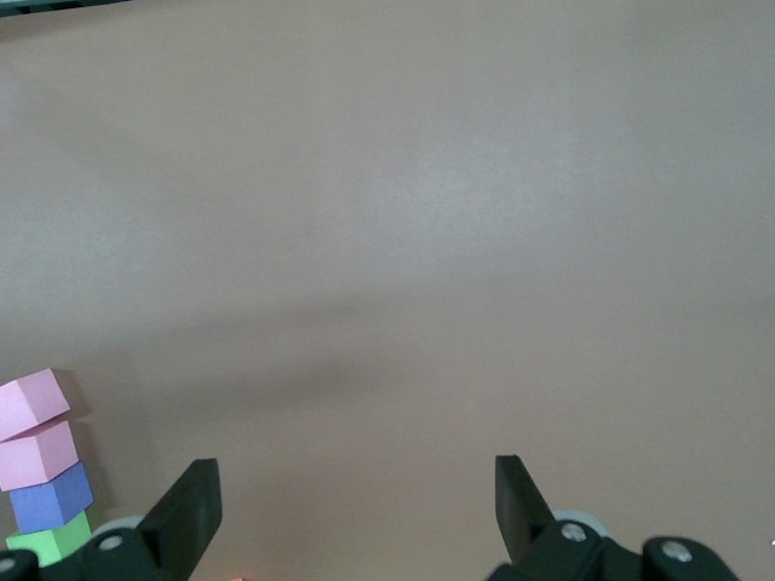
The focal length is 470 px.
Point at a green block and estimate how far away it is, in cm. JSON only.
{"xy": [49, 535], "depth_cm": 59.5}
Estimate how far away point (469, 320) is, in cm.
62.1
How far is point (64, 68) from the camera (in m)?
0.592
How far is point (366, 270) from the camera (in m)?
0.616
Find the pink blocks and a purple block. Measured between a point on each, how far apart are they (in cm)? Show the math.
Pink blocks: pixel (33, 402), depth ≈ 58.2 cm
Purple block: pixel (49, 494), depth ≈ 59.1 cm
Offset in the image plane ≈ 12.0 cm
Depth offset = 59.1 - 58.2 = 0.9 cm
Straight-line distance = √(offset in the image plane² + depth offset²) = √(12.0² + 0.9²) = 12.0 cm
